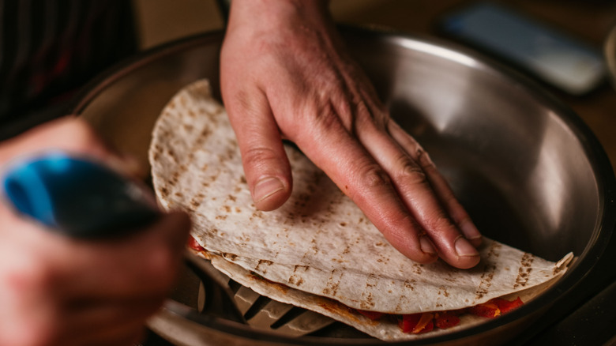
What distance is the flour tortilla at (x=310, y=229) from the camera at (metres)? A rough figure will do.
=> About 0.42 m.
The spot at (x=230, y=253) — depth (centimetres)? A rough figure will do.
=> About 40 cm.
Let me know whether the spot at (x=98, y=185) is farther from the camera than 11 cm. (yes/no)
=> Yes.
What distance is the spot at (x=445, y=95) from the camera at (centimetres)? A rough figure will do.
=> About 51 cm.
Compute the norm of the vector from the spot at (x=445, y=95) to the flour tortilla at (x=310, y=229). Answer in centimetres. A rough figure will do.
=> About 15 cm.
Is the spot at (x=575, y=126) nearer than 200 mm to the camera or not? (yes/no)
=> No.
